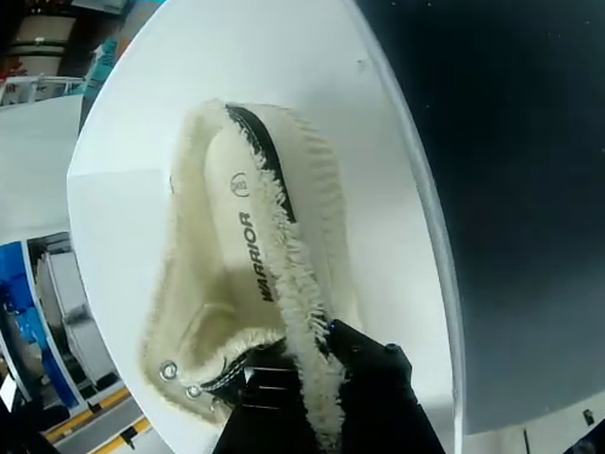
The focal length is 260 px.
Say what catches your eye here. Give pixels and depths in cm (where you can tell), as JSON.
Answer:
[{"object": "cream fleece-lined shoe", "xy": [239, 249]}, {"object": "white box", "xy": [397, 164], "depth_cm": 17.0}]

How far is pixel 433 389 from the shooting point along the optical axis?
17.6 cm

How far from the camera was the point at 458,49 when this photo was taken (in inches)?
5.16

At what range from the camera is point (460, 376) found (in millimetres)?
164

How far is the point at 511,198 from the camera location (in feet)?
0.440

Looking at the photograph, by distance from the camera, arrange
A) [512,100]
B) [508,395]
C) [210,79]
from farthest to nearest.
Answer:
1. [210,79]
2. [508,395]
3. [512,100]

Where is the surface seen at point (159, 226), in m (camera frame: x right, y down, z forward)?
(-0.181, -0.002, 0.286)

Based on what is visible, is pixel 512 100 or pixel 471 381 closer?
pixel 512 100

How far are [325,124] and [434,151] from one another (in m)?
0.086

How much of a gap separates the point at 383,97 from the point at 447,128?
2.06 inches

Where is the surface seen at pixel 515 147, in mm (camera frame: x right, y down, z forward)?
(147, -58, 126)

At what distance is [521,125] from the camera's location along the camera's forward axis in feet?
0.396

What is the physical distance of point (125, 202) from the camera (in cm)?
24.9

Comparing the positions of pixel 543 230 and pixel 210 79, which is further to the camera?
pixel 210 79

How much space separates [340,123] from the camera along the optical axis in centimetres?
18.5

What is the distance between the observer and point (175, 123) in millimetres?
275

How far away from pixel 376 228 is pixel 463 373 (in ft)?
0.504

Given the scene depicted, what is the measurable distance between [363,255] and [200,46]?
1.028ft
